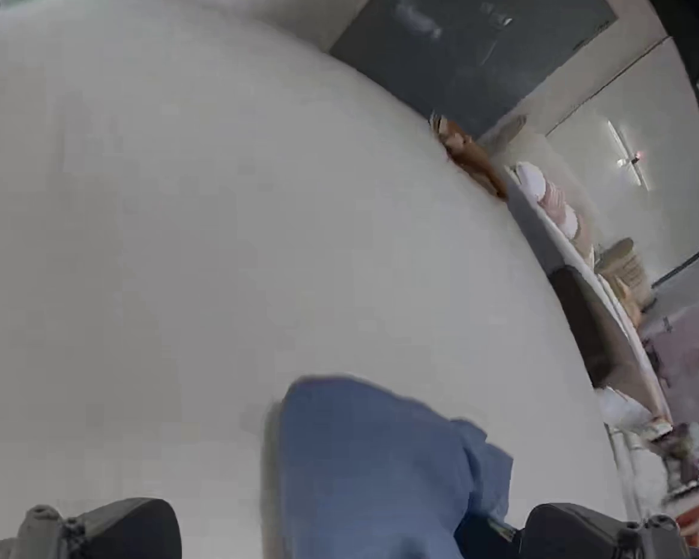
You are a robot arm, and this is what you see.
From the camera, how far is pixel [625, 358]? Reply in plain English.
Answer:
The depth is 1.42 m.
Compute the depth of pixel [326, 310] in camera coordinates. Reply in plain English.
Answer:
Roughly 0.24 m from the viewpoint.
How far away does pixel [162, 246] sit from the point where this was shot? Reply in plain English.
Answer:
Depth: 0.19 m.
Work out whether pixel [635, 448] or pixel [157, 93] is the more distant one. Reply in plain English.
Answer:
The farther one is pixel [635, 448].
